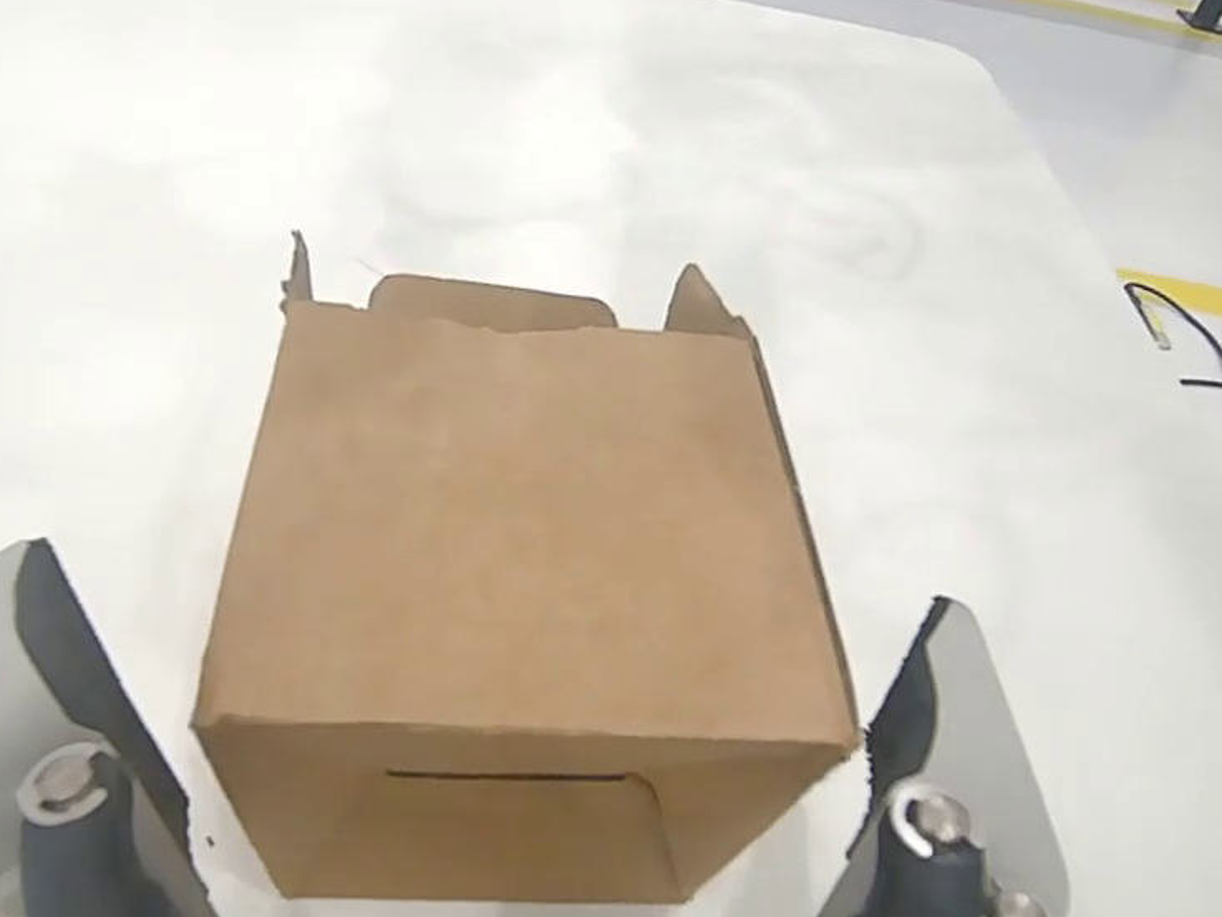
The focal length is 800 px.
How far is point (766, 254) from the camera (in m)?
0.308
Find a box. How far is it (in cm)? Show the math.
Position in the image: (526, 644)
Edge pixels: (225, 565), (828, 602)
Size in the image = sqrt((828 - 225)^2 + (602 - 565)^2) = 604 px
Physical size ≈ 7.8 cm
Distance from the camera = focal length * physical size / size in the image = 800 * 7.8 / 604 = 10.3 cm
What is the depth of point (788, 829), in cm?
17.0
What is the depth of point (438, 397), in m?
0.121
